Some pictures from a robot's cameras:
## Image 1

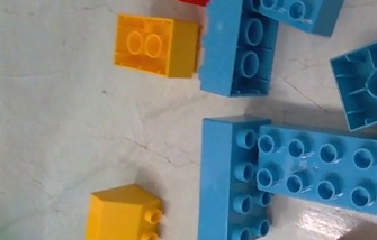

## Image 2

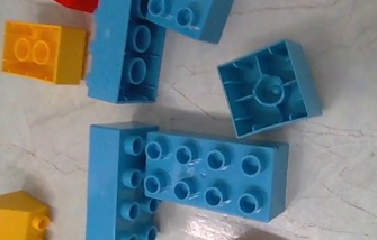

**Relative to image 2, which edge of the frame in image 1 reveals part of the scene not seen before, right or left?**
Left.

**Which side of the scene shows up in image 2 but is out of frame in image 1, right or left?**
Right.

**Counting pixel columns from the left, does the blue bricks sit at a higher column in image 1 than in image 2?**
Yes.

